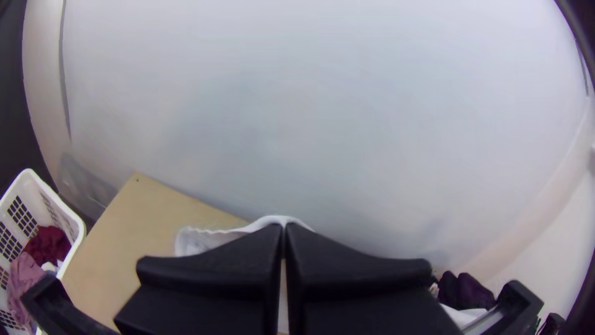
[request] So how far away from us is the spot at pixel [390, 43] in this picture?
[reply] ~28.2 cm.
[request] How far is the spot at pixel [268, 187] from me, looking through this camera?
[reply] ~50.7 cm.
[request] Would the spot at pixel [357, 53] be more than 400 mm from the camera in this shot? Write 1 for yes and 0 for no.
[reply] 0
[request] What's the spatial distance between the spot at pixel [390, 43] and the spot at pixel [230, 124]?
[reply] ~34.0 cm.
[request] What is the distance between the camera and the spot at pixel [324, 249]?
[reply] ~6.1 cm.
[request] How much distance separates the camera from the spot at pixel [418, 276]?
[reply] ~3.8 cm.
